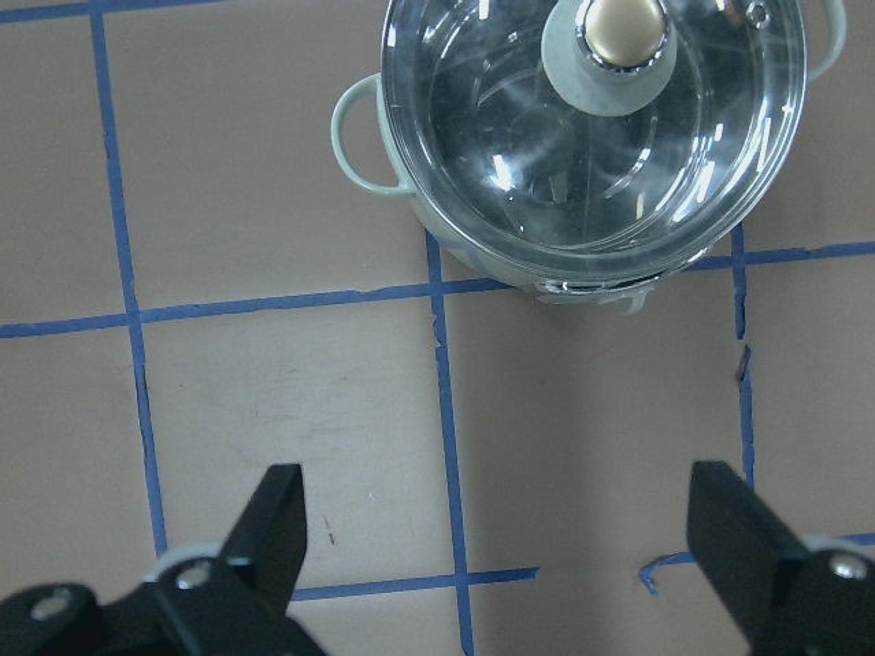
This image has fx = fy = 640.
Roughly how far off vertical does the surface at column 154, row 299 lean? Around 90 degrees
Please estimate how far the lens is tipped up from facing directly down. Around 4 degrees
